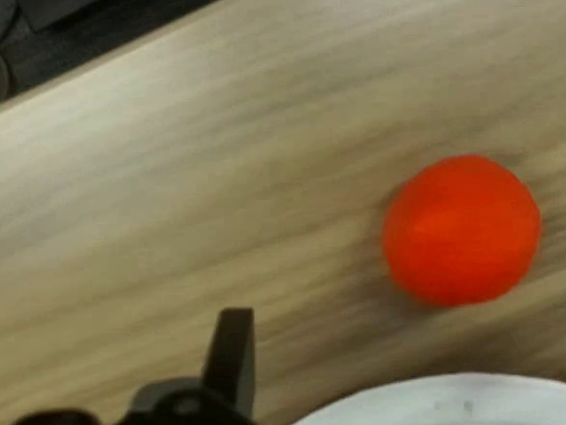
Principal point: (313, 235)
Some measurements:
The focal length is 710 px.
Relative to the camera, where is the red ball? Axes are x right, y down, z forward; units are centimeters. (4.0, -0.2, 18.9)
